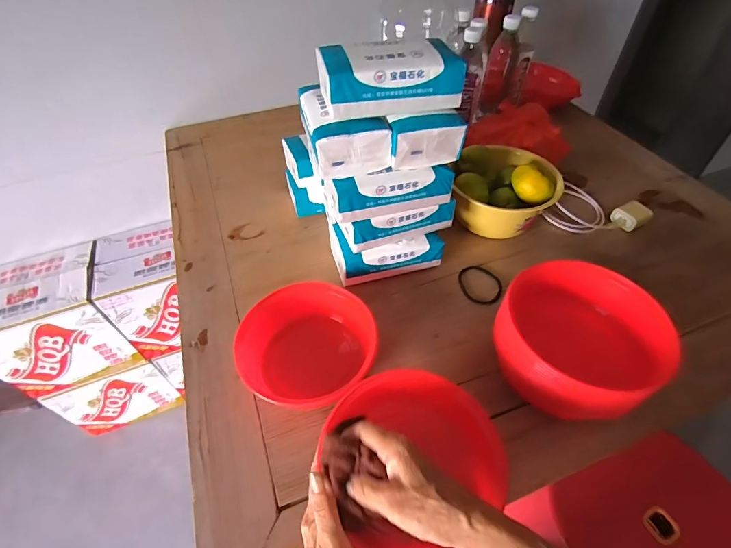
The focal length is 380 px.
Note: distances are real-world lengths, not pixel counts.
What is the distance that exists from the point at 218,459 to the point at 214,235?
0.378 meters

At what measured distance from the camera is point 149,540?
1.105 metres

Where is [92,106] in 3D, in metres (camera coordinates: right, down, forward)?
(-0.744, -0.457, 1.049)

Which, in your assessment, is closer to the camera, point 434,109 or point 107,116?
point 434,109

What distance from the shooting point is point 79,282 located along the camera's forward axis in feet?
3.127

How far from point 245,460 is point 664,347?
461 millimetres

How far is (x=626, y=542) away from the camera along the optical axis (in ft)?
1.844

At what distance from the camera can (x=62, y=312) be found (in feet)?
2.998

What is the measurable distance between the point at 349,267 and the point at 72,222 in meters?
0.983

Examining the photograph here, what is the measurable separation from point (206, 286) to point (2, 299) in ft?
2.355

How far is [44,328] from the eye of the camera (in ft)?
3.084

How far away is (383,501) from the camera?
0.298m

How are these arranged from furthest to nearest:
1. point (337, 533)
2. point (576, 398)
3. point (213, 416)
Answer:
point (213, 416), point (576, 398), point (337, 533)

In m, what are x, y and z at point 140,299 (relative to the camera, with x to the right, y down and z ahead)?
(-0.575, 0.064, 0.985)

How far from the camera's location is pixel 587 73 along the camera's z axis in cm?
137.0

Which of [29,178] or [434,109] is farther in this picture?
[29,178]

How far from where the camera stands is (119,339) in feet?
3.428

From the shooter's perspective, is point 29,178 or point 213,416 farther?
point 29,178

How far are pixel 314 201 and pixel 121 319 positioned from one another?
27.03 inches

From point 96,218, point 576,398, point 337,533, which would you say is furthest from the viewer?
point 96,218

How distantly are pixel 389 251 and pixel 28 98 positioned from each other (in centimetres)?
105.8

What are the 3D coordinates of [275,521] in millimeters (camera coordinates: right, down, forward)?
(-91, 248, 386)

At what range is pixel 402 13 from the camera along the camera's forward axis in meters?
0.705
